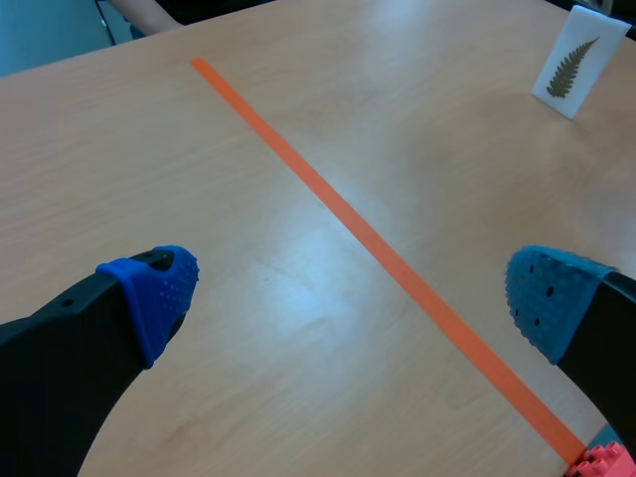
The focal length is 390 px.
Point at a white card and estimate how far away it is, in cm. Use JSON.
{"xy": [590, 37], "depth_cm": 43.0}
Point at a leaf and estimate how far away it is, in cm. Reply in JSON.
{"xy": [566, 72], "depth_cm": 46.2}
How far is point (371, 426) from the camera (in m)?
0.27
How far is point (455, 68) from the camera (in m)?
0.53
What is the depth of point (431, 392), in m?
0.29
